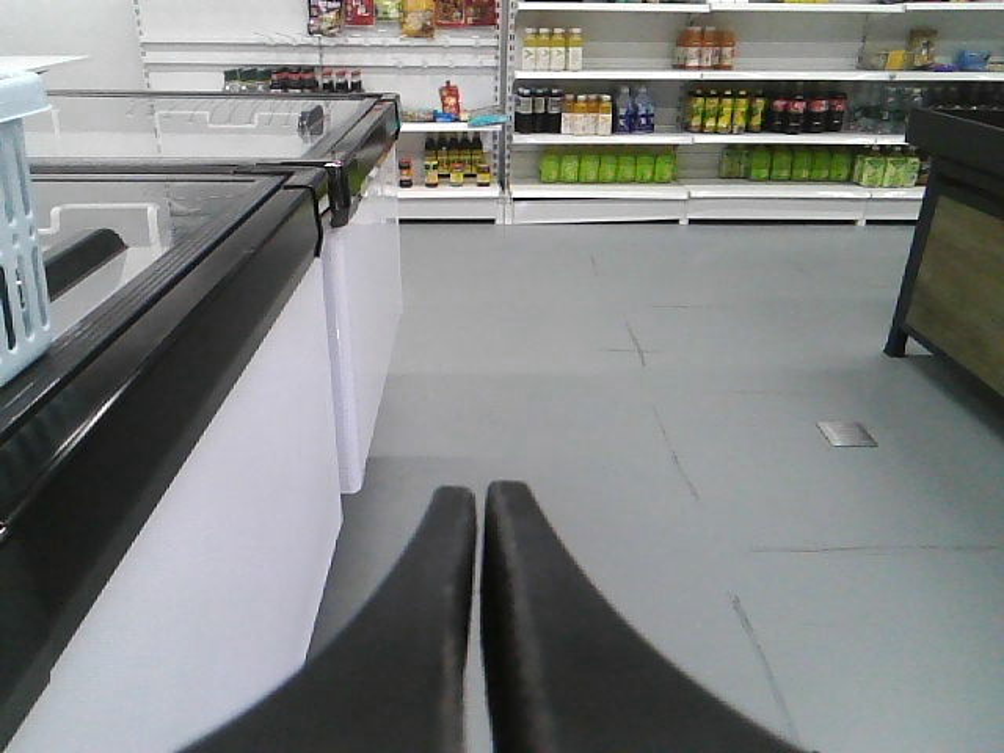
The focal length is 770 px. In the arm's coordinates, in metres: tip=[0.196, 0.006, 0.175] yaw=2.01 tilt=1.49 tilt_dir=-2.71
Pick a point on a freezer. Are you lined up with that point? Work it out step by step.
Freezer: pixel (174, 360)
Where the gripper would land if lowered straight down: below the image
Error right in the image: about -0.173 m
Error up in the image: about 0.320 m
Image right, in the arm's axes = (cos(yaw), sin(yaw)) = (cos(2.01), sin(2.01)) = (-0.425, 0.905)
Image up, in the arm's axes = (-sin(yaw), cos(yaw)) = (-0.905, -0.425)
Move = error right * image right + error up * image up = -0.173 * (-0.425, 0.905) + 0.320 * (-0.905, -0.425) = (-0.216, -0.293) m
New position = tip + move = (0.196, 0.006) + (-0.216, -0.293) = (-0.020, -0.287) m
Distance to move = sqrt((-0.216)^2 + (-0.293)^2) = 0.364 m
Lined up (within 0.02 m)? 0.364 >= 0.02, so no
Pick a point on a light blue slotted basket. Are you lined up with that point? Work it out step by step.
Light blue slotted basket: pixel (24, 236)
Where the gripper would land if lowered straight down: below the image
Error right in the image: about -0.229 m
Error up in the image: about 0.295 m
Image right, in the arm's axes = (cos(yaw), sin(yaw)) = (cos(2.01), sin(2.01)) = (-0.425, 0.905)
Image up, in the arm's axes = (-sin(yaw), cos(yaw)) = (-0.905, -0.425)
Move = error right * image right + error up * image up = -0.229 * (-0.425, 0.905) + 0.295 * (-0.905, -0.425) = (-0.170, -0.333) m
New position = tip + move = (0.196, 0.006) + (-0.170, -0.333) = (0.026, -0.327) m
Distance to move = sqrt((-0.170)^2 + (-0.333)^2) = 0.374 m
Lined up (within 0.02 m)? 0.374 >= 0.02, so no
